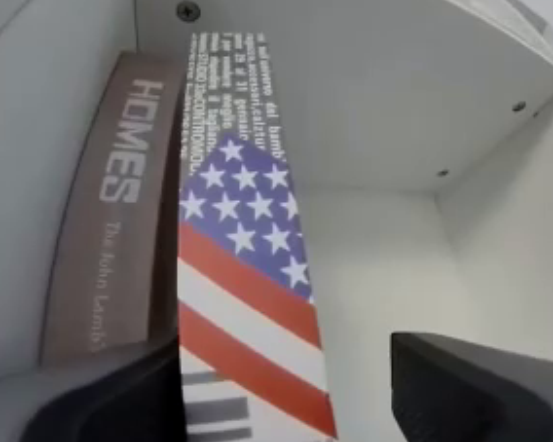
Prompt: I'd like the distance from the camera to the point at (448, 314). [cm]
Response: 32.3 cm

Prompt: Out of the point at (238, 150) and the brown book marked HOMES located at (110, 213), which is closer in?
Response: the point at (238, 150)

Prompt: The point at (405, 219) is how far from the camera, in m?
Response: 0.362 m

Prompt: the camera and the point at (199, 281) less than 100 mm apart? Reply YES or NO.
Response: YES

